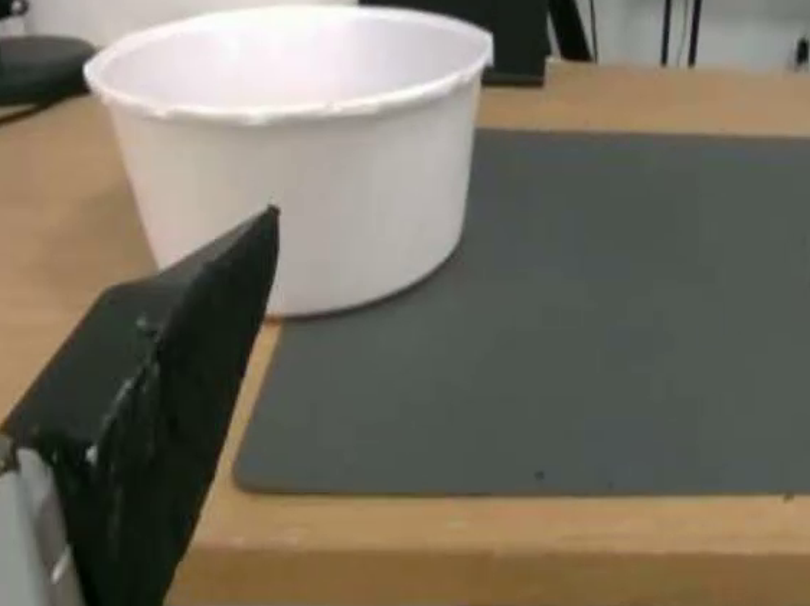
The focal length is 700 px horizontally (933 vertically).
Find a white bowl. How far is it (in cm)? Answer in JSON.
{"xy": [330, 115], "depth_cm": 31.6}
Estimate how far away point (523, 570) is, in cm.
25.6
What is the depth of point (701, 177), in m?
0.56
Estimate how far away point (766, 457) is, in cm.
29.5
